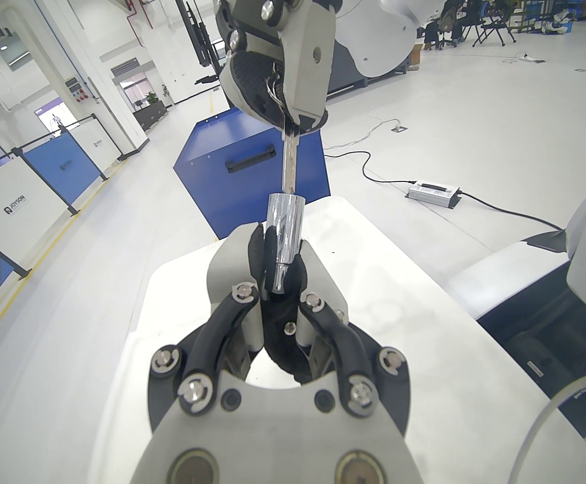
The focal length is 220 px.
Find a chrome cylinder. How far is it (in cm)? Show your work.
Location: (285, 207)
Opposite edges: (276, 293), (287, 194)
Size in pixels = √((287 - 276)² + (293 - 194)²) = 100 px
Physical size ≈ 5.1 cm
Depth = focal length · physical size / size in pixels = 220 · 5.1 / 100 = 11.2 cm
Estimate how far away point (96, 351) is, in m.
1.25
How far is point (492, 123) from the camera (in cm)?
179.6
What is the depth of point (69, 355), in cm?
129.0
